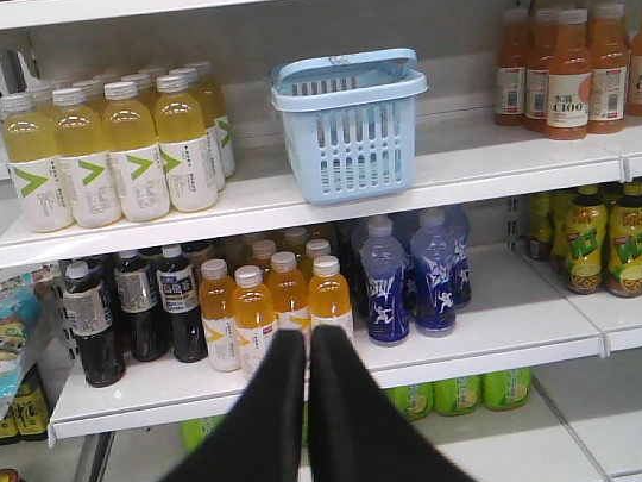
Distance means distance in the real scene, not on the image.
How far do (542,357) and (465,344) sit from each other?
0.363ft

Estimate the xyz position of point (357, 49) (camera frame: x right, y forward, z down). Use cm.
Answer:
(6.7, 107.8, -35.5)

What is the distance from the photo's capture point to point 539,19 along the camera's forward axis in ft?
3.133

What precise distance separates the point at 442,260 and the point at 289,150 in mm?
273

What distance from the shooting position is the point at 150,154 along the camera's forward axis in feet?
2.517

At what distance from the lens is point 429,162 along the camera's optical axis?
919 mm

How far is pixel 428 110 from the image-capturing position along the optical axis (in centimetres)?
113.7

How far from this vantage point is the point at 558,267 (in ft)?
3.274

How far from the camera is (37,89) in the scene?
2.579ft

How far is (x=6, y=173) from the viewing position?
104.4cm

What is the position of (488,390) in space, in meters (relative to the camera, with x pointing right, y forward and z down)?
(0.285, 1.021, 0.256)

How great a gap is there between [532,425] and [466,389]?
0.138 metres

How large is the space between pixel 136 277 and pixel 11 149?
0.757 feet

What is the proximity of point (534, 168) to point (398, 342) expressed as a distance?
0.319m

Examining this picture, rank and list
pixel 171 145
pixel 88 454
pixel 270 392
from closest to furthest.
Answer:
pixel 270 392, pixel 171 145, pixel 88 454

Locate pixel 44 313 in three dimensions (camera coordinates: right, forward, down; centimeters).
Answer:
(-51.3, 108.6, 13.5)

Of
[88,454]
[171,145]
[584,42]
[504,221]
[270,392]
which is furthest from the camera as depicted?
[504,221]

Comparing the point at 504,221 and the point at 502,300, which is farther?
the point at 504,221

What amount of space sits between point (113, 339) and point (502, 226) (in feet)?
2.725

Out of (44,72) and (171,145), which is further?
(44,72)

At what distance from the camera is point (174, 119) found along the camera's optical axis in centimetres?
76.6

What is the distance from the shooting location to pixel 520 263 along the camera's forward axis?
3.450 ft

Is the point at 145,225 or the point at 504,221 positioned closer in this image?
the point at 145,225
